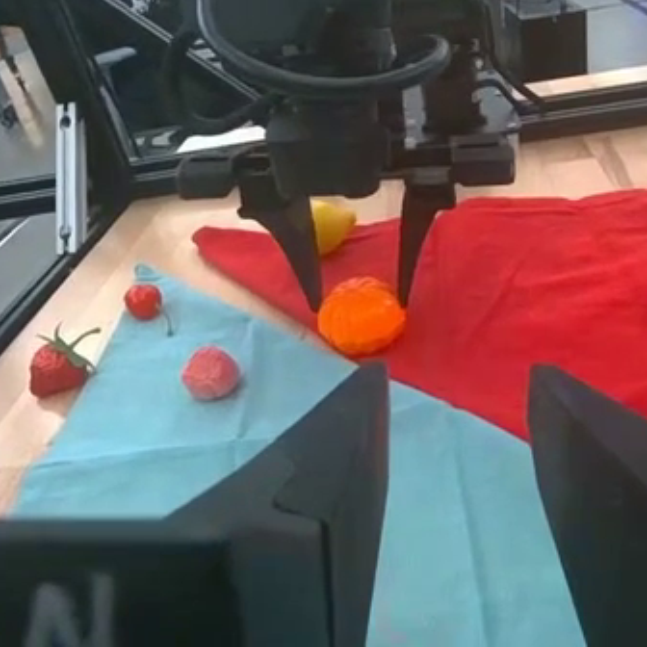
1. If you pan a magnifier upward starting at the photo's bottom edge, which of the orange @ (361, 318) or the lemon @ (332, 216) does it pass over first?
The orange
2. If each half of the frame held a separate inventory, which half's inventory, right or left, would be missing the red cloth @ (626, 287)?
Left
